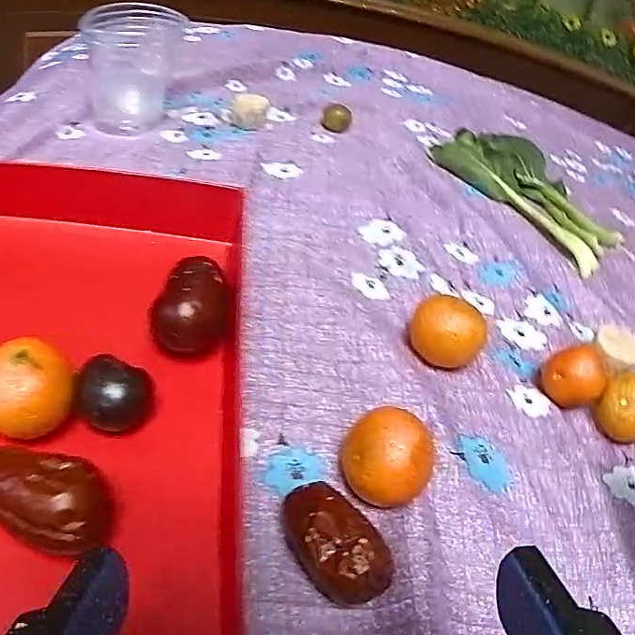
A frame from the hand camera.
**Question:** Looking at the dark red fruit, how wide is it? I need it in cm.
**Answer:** 3.3 cm

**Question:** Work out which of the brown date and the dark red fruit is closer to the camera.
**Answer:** the brown date

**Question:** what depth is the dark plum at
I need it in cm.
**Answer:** 19.0 cm

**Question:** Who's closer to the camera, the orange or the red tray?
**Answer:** the orange

